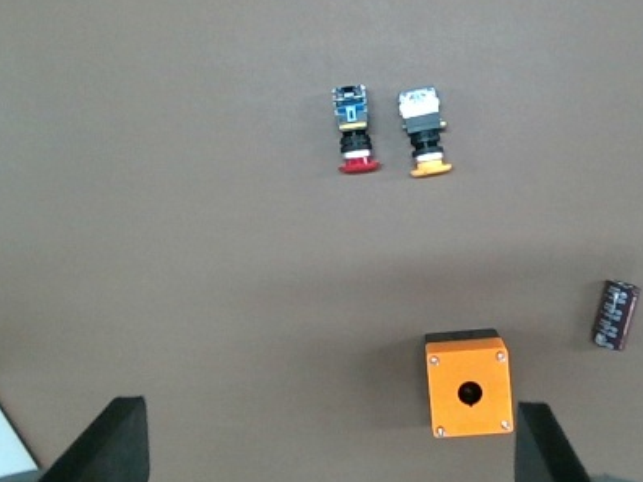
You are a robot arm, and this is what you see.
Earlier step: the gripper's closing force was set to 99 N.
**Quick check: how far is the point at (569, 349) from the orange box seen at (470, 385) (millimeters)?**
It's about 113 millimeters.

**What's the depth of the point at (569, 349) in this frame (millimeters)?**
Roughly 605 millimeters from the viewpoint.

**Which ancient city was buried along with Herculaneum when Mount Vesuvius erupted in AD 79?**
Pompeii

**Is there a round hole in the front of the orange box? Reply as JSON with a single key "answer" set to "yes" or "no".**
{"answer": "yes"}

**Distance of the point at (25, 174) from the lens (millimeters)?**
Somewhere near 651 millimeters.

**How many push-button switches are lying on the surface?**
Two switches

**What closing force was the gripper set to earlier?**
The gripper's closing force was set to 99 N.

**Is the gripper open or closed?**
The gripper is open, with its two jaws wide apart.

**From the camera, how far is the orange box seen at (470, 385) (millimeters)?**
Estimated at 577 millimeters.

